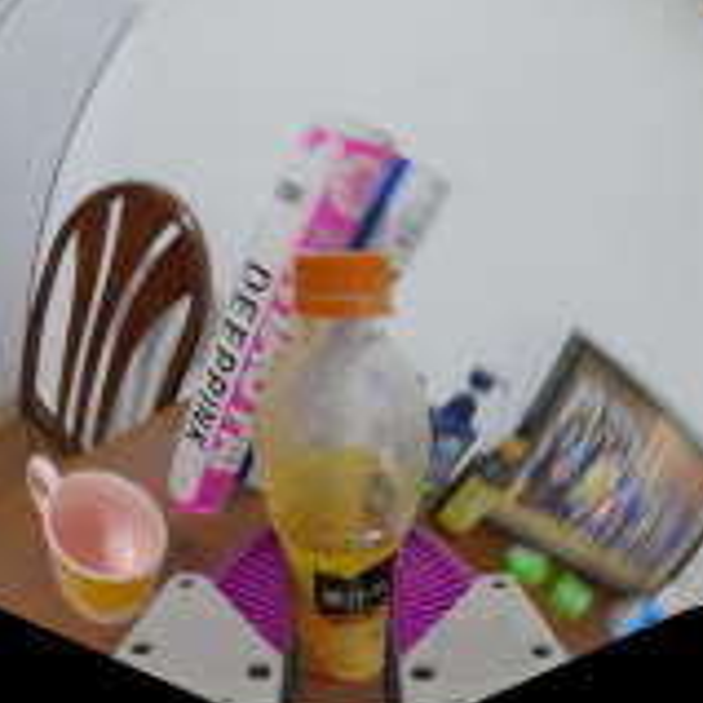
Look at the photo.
distance the dark printed box @ (612, 475) to the pink ceramic mug @ (99, 541) (cm) = 75
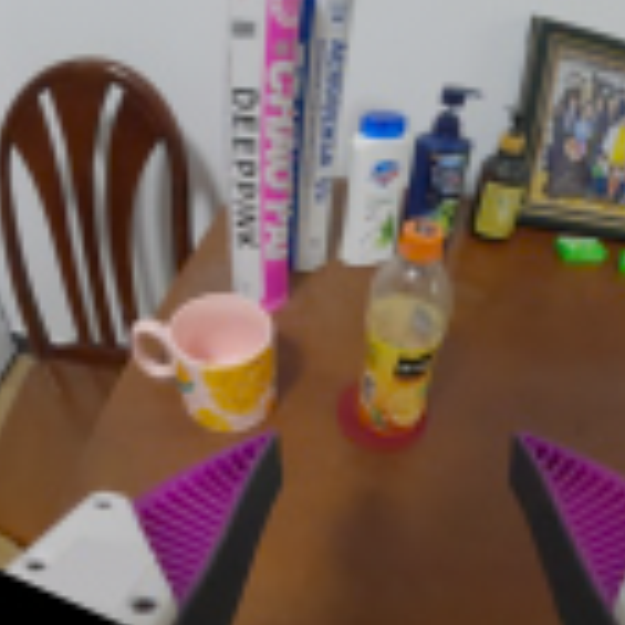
distance the surface at (124, 295) to the table @ (445, 528) (cm) = 76
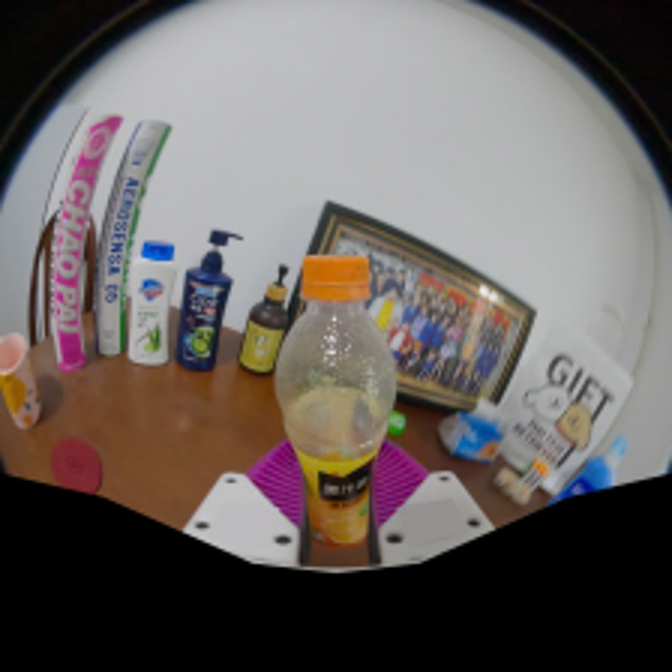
distance the brown wooden table @ (151, 421) to the small yellowish bottle @ (268, 325) (cm) = 26
